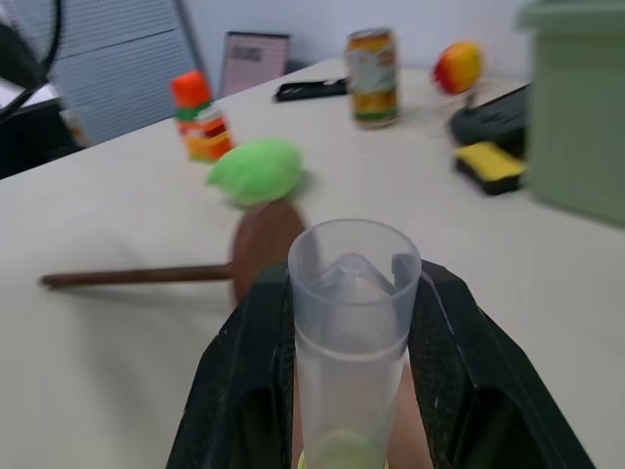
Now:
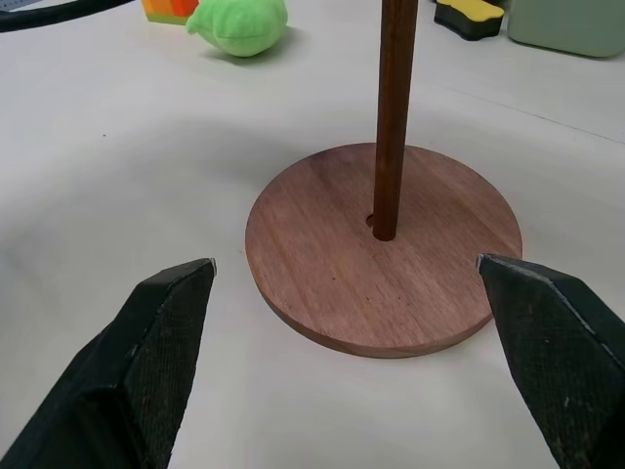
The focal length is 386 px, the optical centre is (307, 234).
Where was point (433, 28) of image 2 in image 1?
[448, 180]
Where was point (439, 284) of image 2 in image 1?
out of view
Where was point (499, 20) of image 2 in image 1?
[515, 178]
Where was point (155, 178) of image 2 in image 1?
[130, 352]
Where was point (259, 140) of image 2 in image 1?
hidden
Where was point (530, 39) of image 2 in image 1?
[552, 199]
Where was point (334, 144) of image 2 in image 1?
hidden
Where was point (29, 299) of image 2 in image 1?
out of view
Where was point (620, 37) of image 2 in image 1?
out of view
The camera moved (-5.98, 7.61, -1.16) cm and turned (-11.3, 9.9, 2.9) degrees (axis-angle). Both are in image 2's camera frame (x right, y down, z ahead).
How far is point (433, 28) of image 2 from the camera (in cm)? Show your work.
In image 1: (448, 180)
Lens distortion: small
With the camera's turn undone = (448, 180) rotated by (11.3, -9.9, -2.9) degrees = (376, 98)
Disparity in y = 98 - 28 = 70 px
Pixels from centre = 98 - 234 = -136 px
Depth = (focal length × move down - pixels from centre × move ahead) / disparity = (386 × 7.61 - (-136) × (-1.16)) / 70 = (2937.46 - 157.76) / 70 = 2779.7 / 70 = 39.7 cm
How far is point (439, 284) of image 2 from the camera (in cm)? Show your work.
In image 1: out of view, so can't triangulate
Depth ≈ 17.3 cm
